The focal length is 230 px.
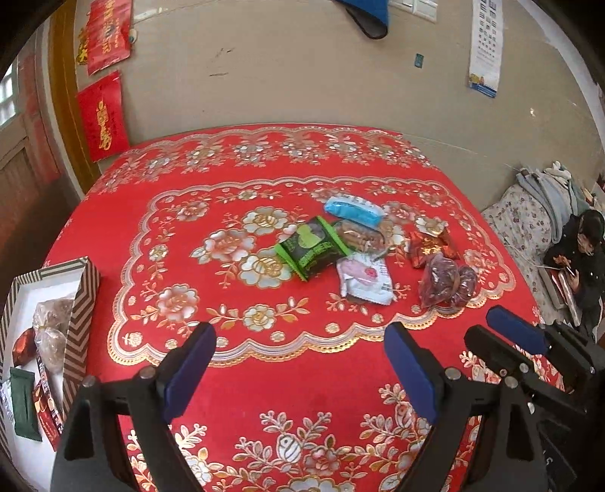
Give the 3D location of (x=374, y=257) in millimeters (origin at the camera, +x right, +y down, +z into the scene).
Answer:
(84, -3, 246)

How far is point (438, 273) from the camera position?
21.4 centimetres

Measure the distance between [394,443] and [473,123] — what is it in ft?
3.276

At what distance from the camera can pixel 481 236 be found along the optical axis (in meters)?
0.317

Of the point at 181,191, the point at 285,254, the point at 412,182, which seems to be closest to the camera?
the point at 285,254

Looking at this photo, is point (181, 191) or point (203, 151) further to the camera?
point (203, 151)

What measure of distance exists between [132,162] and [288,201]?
1.393ft

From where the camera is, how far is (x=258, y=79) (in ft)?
1.520

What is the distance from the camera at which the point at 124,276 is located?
0.740 ft

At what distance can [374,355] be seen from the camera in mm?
194

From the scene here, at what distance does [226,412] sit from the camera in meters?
0.154

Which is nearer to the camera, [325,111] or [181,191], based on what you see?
[181,191]

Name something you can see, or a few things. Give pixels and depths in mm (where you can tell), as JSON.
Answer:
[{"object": "red cloth", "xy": [303, 382], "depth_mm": 177}, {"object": "white pack", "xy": [365, 278], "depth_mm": 224}, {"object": "clear pack", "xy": [359, 235]}, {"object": "green pack", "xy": [310, 248], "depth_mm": 233}, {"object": "blue pack", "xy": [350, 210], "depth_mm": 297}, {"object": "striped box", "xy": [81, 314]}]

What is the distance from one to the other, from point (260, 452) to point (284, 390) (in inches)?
2.36

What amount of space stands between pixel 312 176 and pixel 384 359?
0.999 feet

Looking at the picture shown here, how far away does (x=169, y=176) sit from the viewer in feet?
1.202

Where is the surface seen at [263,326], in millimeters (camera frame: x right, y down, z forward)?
(-33, 62, 208)

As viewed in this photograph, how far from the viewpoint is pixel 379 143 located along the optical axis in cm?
51.9
